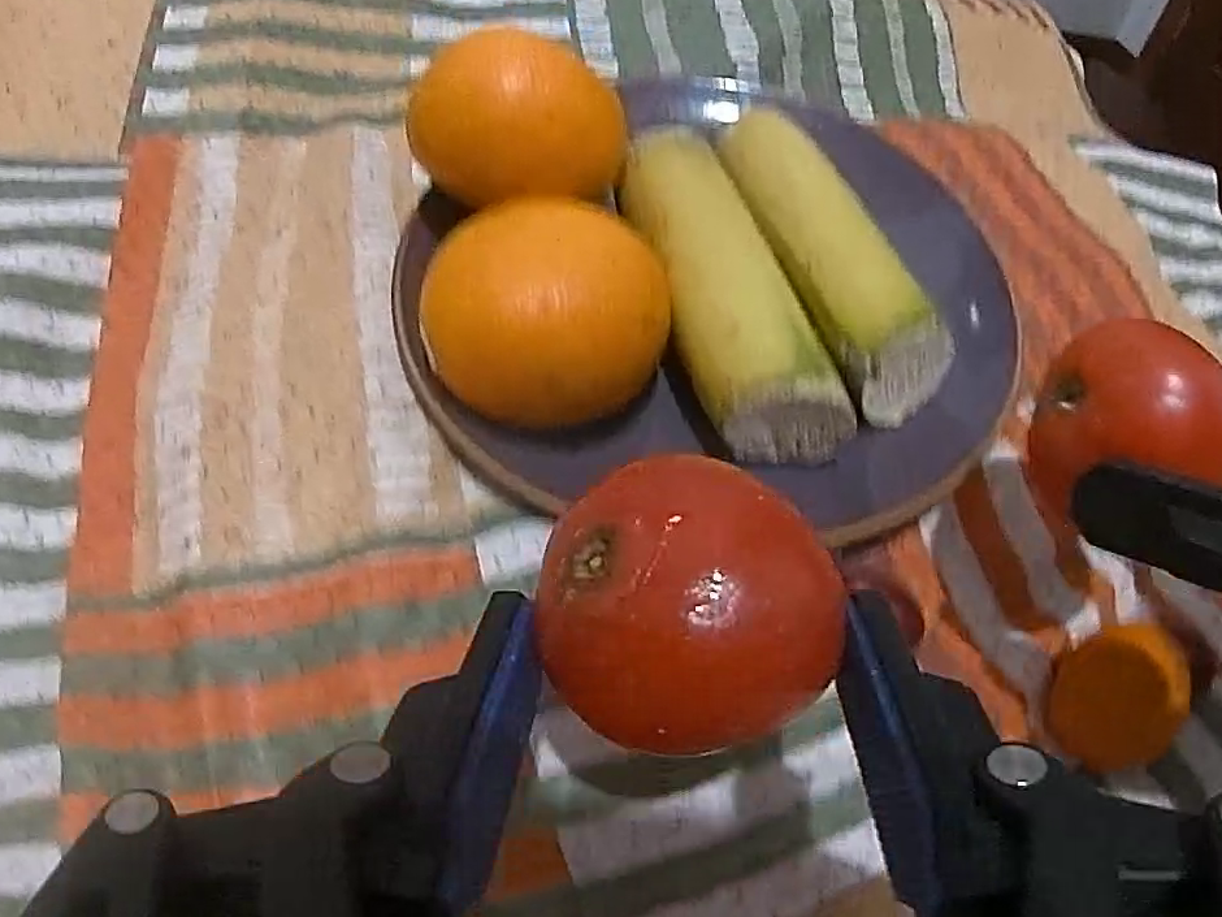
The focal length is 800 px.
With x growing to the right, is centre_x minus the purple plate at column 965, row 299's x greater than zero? No.
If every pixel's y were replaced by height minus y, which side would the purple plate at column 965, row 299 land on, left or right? Right.
